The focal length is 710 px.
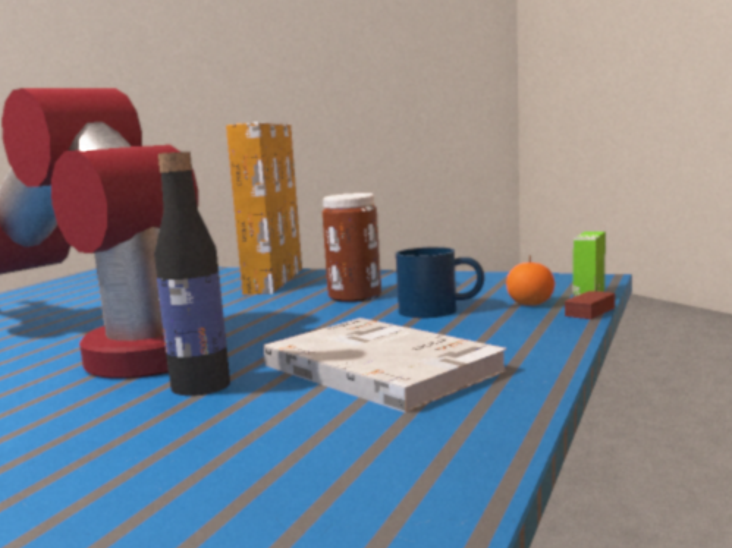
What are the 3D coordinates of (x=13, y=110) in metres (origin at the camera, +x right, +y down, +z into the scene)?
(-0.392, -0.183, 0.762)

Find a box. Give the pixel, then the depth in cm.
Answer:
(590, 305), 86.2 cm

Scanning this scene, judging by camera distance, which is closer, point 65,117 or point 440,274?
point 65,117

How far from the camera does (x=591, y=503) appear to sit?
191.6 centimetres

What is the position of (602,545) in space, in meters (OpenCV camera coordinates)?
(0.559, 0.649, 1.719)

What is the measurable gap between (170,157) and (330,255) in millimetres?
412

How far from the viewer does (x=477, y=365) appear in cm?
66.8

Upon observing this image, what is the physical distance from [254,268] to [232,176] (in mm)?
149

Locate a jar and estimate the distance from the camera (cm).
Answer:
(351,248), 100.9 cm

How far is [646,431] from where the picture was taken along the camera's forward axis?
2354mm

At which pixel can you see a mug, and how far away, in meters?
(432, 282), 0.906 meters

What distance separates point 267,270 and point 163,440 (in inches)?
22.33

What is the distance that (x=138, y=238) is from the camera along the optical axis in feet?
2.407

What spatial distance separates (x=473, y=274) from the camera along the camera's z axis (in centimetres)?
118.0

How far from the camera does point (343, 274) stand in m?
1.018

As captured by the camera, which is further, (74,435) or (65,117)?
(65,117)

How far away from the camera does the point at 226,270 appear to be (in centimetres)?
137.4

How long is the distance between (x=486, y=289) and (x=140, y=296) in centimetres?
52.8

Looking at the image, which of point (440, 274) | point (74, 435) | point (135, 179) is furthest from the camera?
point (440, 274)

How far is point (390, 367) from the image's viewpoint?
2.147 ft
